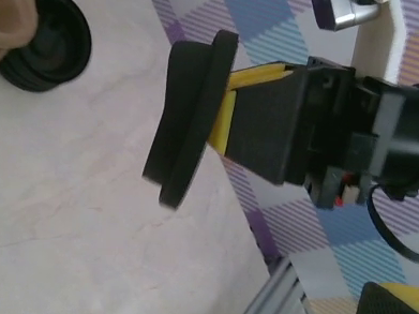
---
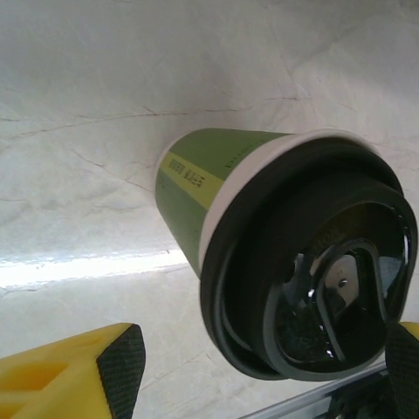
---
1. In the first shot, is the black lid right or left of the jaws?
left
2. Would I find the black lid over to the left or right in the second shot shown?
right
